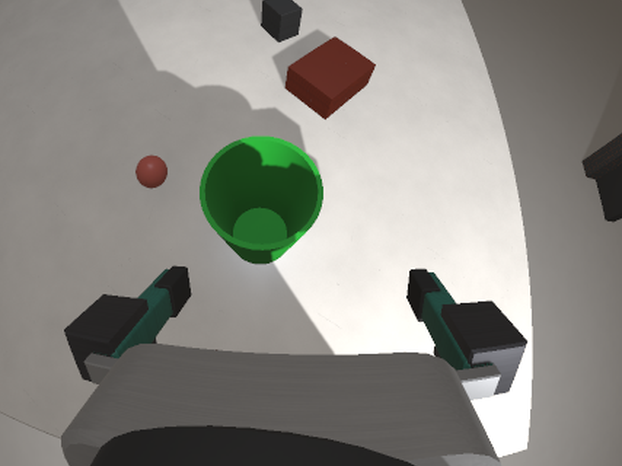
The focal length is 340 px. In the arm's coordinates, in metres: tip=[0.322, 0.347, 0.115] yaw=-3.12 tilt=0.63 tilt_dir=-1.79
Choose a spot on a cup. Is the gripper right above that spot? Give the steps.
Cup: at (261, 197)
Where the gripper would land if lowered vertically: (283, 302)
Error right in the image: about -0.019 m
Error up in the image: about 0.073 m
Image right, in the arm's axes = (cos(yaw), sin(yaw)) = (cos(-3.12), sin(-3.12)) = (-1.000, -0.022)
Image up, in the arm's axes = (-sin(yaw), cos(yaw)) = (0.022, -1.000)
Move = error right * image right + error up * image up = -0.019 * (-1.000, -0.022) + 0.073 * (0.022, -1.000) = (0.021, -0.073) m
New position = tip + move = (0.322, 0.347) + (0.021, -0.073) = (0.343, 0.274) m
Length of the move = sqrt(0.021^2 + (-0.073)^2) = 0.076 m
Lined up (within 0.02 m)? 0.076 >= 0.02, so no
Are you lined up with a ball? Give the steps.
Ball: at (152, 171)
Where the gripper would land if lowered vertically: (283, 302)
Error right in the image: about -0.105 m
Error up in the image: about 0.087 m
Image right, in the arm's axes = (cos(yaw), sin(yaw)) = (cos(-3.12), sin(-3.12)) = (-1.000, -0.022)
Image up, in the arm's axes = (-sin(yaw), cos(yaw)) = (0.022, -1.000)
Move = error right * image right + error up * image up = -0.105 * (-1.000, -0.022) + 0.087 * (0.022, -1.000) = (0.107, -0.085) m
New position = tip + move = (0.322, 0.347) + (0.107, -0.085) = (0.429, 0.262) m
Length of the move = sqrt(0.107^2 + (-0.085)^2) = 0.137 m
Lined up (within 0.02 m)? 0.137 >= 0.02, so no
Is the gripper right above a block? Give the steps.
Block: at (328, 76)
Where the gripper would land if lowered vertically: (283, 302)
Error right in the image: about 0.030 m
Error up in the image: about 0.188 m
Image right, in the arm's axes = (cos(yaw), sin(yaw)) = (cos(-3.12), sin(-3.12)) = (-1.000, -0.022)
Image up, in the arm's axes = (-sin(yaw), cos(yaw)) = (0.022, -1.000)
Move = error right * image right + error up * image up = 0.030 * (-1.000, -0.022) + 0.188 * (0.022, -1.000) = (-0.026, -0.189) m
New position = tip + move = (0.322, 0.347) + (-0.026, -0.189) = (0.296, 0.158) m
Length of the move = sqrt((-0.026)^2 + (-0.189)^2) = 0.191 m
Lined up (within 0.02 m)? 0.191 >= 0.02, so no
